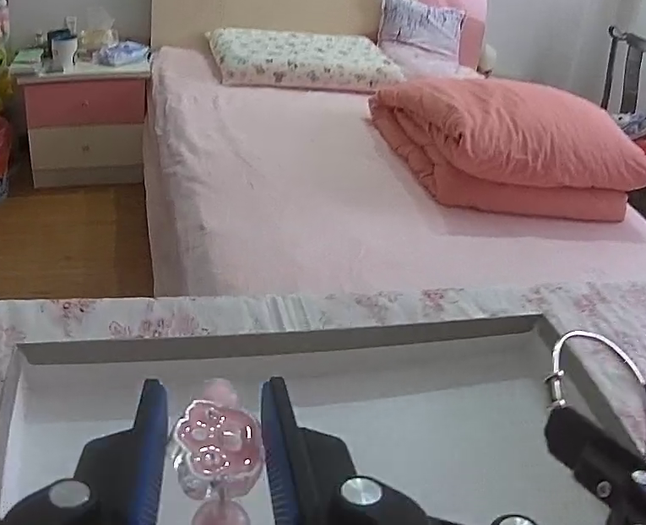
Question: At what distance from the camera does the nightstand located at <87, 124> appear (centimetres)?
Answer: 164.4

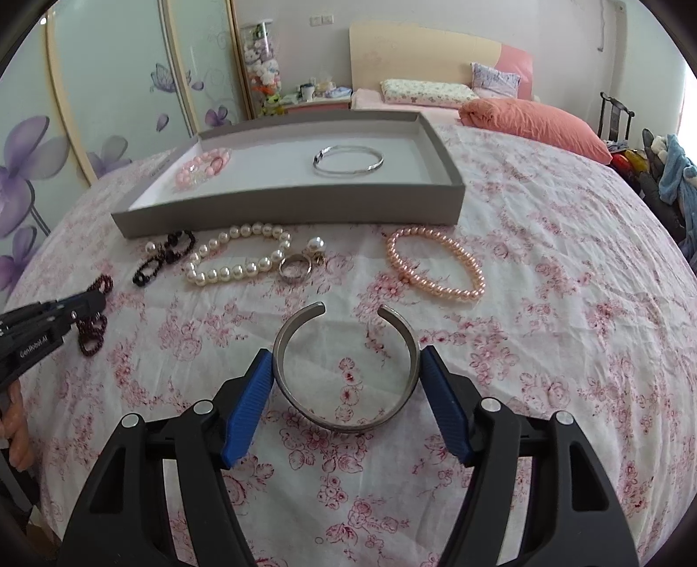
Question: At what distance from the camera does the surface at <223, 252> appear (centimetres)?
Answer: 18.7

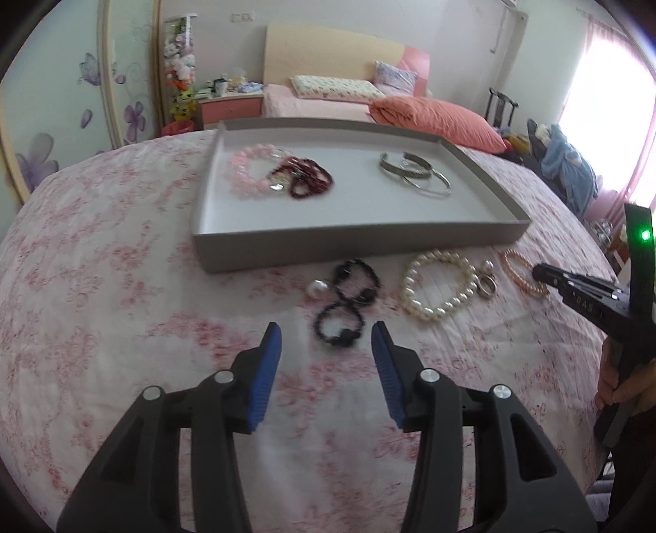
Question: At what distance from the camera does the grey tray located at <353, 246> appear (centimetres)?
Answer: 16.8

